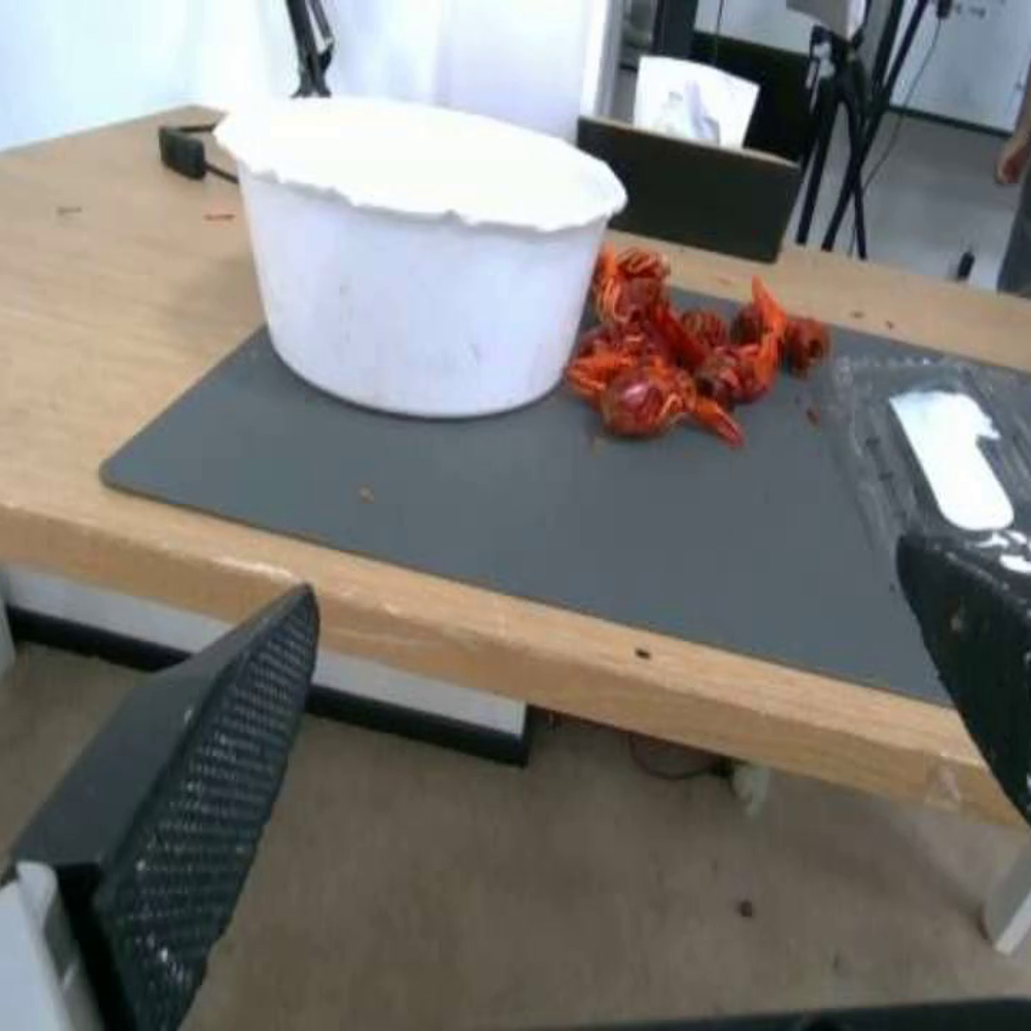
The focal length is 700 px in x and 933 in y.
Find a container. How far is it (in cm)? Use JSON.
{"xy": [424, 238], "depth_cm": 31.8}
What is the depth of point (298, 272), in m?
0.34
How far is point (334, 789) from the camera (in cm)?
114.4
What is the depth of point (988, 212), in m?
2.81
